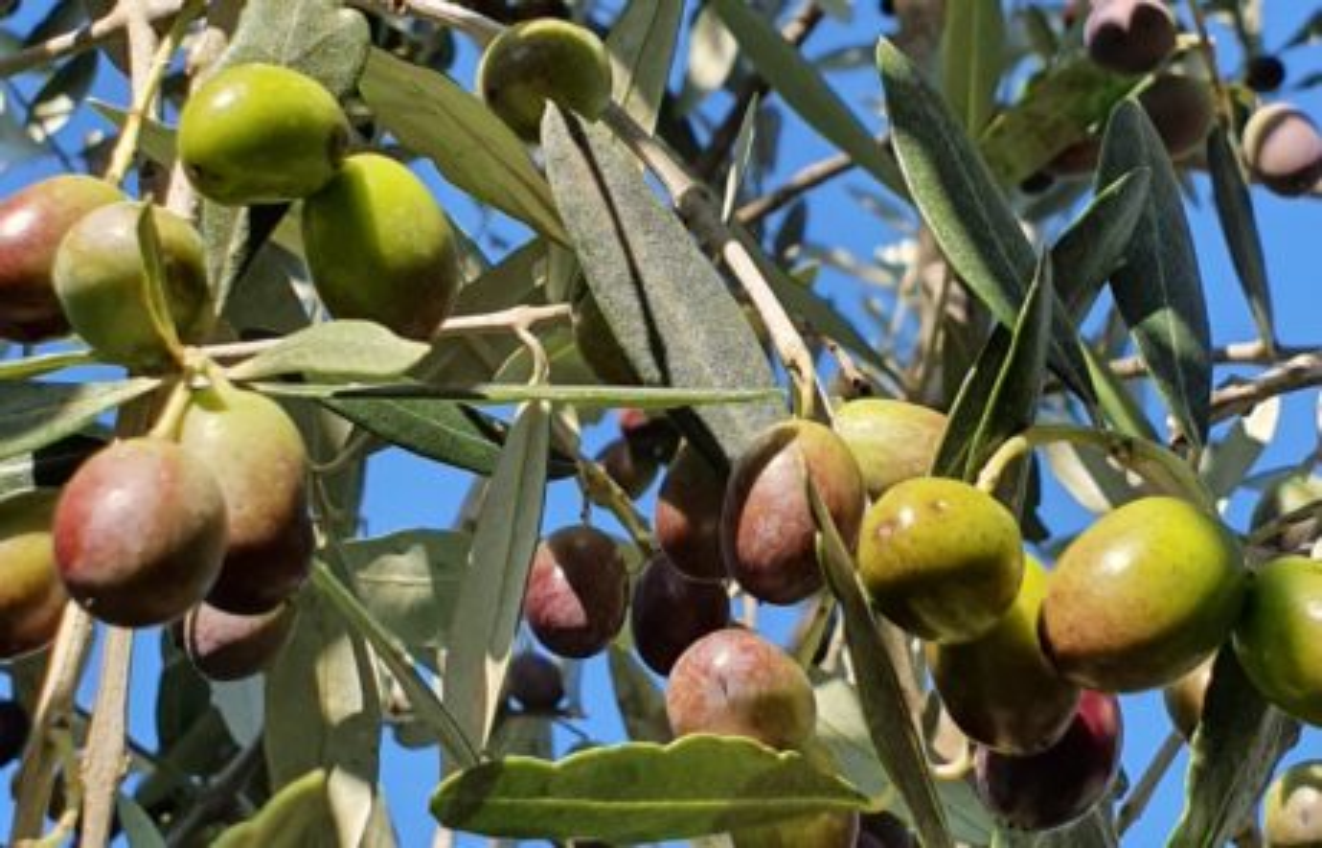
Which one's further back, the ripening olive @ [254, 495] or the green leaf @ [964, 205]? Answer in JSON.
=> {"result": "green leaf"}
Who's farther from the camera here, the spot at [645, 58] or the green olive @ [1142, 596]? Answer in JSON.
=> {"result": "spot at [645, 58]"}
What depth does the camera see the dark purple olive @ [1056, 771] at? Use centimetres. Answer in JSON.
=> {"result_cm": 40.2}
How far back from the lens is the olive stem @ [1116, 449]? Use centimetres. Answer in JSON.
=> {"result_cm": 40.0}
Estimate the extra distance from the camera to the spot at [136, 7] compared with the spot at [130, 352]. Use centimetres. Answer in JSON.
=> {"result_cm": 9.5}
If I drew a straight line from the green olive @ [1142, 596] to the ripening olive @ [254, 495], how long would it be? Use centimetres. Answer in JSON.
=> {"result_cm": 8.4}
